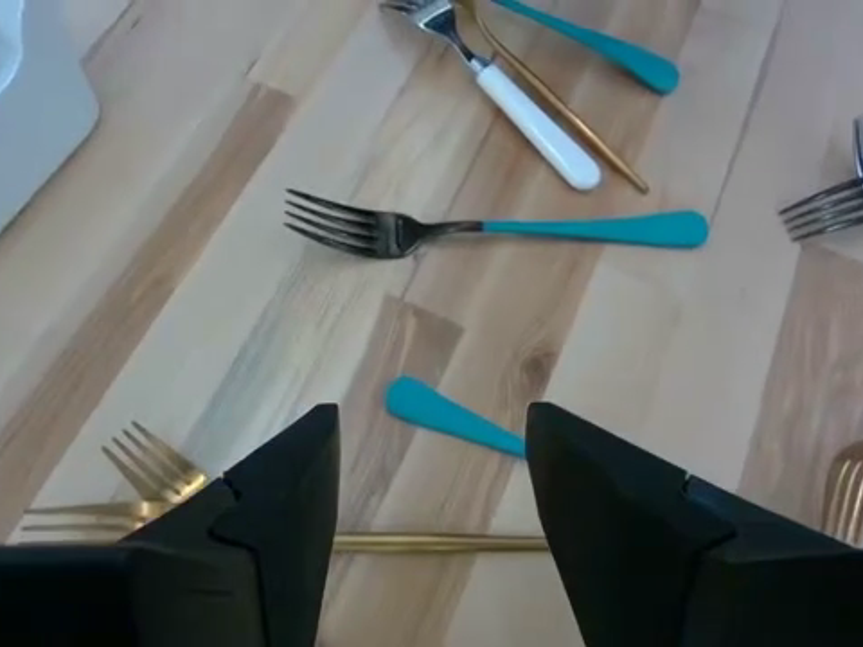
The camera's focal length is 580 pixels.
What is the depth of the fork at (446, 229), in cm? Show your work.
Actual size ≈ 20.3 cm
Edge pixels: (286, 221), (702, 243)
Apparent size = √((702 − 286)² + (243 − 221)²) = 417 px
Depth = focal length × actual size / apparent size = 580 × 20.3 / 417 = 28.2 cm
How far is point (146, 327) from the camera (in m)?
0.269
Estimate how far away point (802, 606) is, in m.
0.046
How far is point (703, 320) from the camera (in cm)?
26.7
